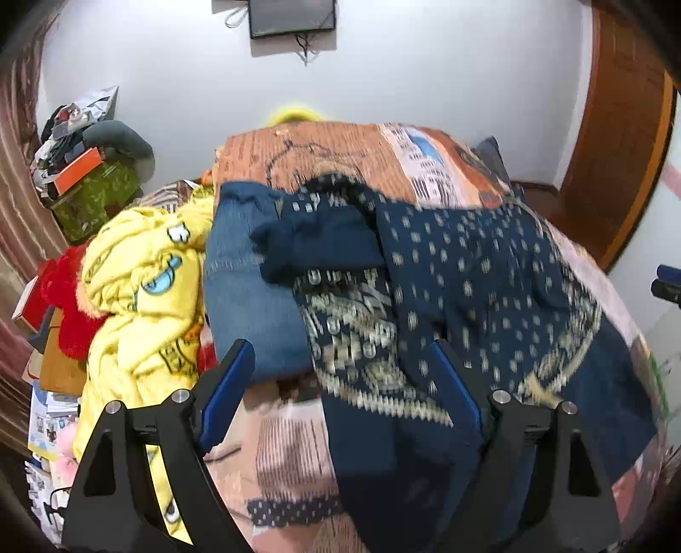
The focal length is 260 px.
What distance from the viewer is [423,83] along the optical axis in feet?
3.544

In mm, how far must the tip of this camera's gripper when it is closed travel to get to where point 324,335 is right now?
111

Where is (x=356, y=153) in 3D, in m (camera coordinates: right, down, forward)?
(0.036, -0.293, 0.588)

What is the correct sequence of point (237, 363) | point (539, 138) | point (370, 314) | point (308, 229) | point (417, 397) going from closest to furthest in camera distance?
point (237, 363)
point (417, 397)
point (370, 314)
point (308, 229)
point (539, 138)

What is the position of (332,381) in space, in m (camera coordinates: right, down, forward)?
(-0.008, 0.097, 0.223)

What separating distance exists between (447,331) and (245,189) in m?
0.307

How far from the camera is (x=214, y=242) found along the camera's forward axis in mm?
290

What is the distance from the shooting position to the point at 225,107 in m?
1.052

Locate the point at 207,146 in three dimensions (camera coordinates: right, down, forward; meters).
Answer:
(-0.740, -0.707, 1.188)

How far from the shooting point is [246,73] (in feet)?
3.093

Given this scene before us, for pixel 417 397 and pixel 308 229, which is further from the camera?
pixel 308 229

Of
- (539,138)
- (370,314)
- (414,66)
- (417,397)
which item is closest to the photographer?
(417,397)

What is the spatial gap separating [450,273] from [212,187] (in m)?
0.461

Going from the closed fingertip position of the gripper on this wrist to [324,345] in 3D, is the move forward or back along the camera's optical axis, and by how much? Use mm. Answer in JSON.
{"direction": "forward", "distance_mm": 103}

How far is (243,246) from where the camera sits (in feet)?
0.962

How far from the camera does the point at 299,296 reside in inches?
10.38

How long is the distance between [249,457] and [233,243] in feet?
0.802

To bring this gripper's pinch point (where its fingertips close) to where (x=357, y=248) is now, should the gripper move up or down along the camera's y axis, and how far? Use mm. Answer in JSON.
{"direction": "up", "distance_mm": 62}

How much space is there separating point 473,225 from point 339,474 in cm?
33.9

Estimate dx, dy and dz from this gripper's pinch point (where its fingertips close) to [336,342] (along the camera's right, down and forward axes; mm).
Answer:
(-4, 28, 106)

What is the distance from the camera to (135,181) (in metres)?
1.140

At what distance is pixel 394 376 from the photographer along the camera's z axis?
228 millimetres

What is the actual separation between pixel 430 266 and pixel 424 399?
5.31 inches

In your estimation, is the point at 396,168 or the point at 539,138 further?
the point at 539,138

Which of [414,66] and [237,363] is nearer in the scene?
[237,363]

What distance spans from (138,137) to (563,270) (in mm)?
1748

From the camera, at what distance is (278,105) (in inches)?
43.60
